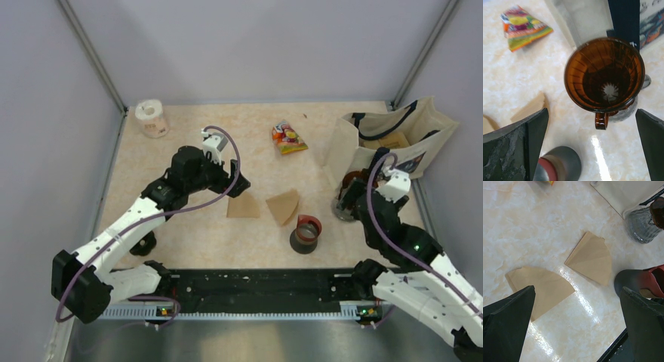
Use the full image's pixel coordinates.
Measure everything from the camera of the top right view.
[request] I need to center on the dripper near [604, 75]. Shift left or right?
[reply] right
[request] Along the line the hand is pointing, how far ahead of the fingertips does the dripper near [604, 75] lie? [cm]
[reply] approx. 9.8 centimetres
